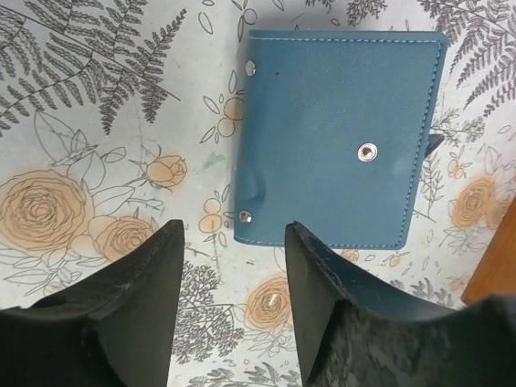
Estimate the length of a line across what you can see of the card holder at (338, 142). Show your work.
Physical size ≈ 8.6 cm
Opposite edges: (242, 132), (427, 144)
Size in the image = sqrt((427 - 242)^2 + (144 - 132)^2) = 185 px
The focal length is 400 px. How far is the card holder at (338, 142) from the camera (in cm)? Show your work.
Distance from the camera = focal length * physical size / size in the image = 400 * 8.6 / 185 = 18.6 cm
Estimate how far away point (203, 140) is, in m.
0.188
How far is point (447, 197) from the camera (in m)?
0.279
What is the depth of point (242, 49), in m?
0.179
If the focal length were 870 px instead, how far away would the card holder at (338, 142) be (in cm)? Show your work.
Distance from the camera = focal length * physical size / size in the image = 870 * 8.6 / 185 = 40.4 cm
